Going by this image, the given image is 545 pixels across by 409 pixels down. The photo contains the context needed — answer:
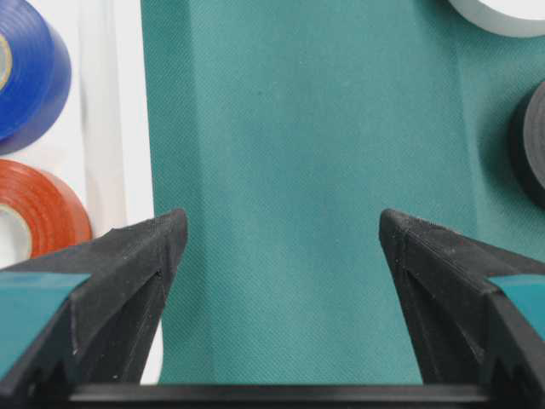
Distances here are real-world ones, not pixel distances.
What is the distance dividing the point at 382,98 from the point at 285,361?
124mm

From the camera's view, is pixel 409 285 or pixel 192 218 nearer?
pixel 409 285

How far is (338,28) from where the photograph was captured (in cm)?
25.0

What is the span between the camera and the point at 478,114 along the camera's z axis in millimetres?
241

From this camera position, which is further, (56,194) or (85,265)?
(56,194)

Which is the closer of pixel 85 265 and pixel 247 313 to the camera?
pixel 85 265

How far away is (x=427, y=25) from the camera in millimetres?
247

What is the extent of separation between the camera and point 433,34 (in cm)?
24.7

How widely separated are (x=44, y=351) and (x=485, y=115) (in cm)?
21.6

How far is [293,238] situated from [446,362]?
4.87 inches

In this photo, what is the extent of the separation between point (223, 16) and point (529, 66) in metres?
0.141

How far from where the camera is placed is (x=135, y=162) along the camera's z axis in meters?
0.205

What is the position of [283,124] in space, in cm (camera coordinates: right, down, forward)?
(0.9, -3.5, 24.5)

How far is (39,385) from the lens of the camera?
8.1 centimetres

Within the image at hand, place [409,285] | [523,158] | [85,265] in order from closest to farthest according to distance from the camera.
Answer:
[85,265] < [409,285] < [523,158]

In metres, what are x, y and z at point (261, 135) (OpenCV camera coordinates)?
(-0.001, -0.030, 0.245)

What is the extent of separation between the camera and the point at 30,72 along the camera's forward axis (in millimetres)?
226

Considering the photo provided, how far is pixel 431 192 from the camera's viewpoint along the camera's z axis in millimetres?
238

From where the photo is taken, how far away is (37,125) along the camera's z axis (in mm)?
237

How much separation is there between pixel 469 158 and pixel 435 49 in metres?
0.052

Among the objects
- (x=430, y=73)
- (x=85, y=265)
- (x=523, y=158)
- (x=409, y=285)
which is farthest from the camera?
(x=430, y=73)

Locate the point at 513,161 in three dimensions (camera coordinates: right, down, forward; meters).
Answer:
(0.108, -0.017, 0.233)

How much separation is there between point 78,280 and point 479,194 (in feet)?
0.616
